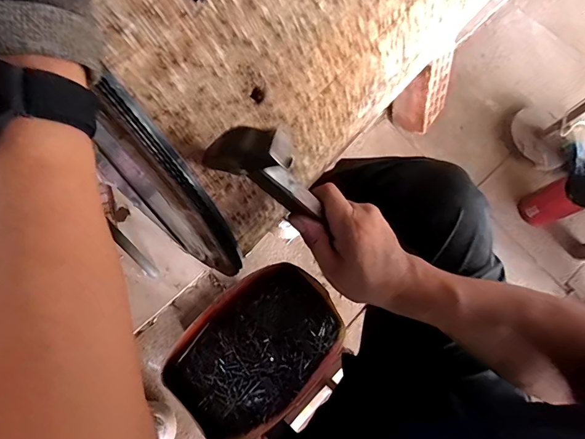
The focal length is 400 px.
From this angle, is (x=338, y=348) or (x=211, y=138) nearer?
(x=211, y=138)

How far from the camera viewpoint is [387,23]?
0.429m

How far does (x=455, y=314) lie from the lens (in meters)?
0.387

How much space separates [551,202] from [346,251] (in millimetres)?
801

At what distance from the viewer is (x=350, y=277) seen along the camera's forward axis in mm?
369

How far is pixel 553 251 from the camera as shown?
1.018 meters

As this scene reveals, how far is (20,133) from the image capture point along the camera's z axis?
0.605 feet

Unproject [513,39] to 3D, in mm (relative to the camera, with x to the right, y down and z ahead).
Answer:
(611, -503, 1189)

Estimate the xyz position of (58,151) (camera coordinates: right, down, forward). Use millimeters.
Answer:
(-119, -34, 195)

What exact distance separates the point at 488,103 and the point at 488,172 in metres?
0.196

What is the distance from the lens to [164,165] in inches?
12.14

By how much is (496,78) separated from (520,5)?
256 millimetres

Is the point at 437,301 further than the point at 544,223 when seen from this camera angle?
No

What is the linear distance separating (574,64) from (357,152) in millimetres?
677

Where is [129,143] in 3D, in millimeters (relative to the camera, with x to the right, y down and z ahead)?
(-126, -58, 300)

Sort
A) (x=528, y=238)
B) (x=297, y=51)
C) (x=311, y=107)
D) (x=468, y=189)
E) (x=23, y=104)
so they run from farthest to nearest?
(x=528, y=238), (x=468, y=189), (x=311, y=107), (x=297, y=51), (x=23, y=104)

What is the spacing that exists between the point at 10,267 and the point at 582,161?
1.262m

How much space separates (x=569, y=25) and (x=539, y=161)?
18.21 inches

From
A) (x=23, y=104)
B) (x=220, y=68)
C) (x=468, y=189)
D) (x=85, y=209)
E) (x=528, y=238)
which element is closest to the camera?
(x=23, y=104)

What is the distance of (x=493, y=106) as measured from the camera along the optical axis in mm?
1114

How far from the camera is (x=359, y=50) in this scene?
0.415 metres

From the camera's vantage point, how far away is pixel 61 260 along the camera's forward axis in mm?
185

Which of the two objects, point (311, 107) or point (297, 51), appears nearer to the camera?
point (297, 51)
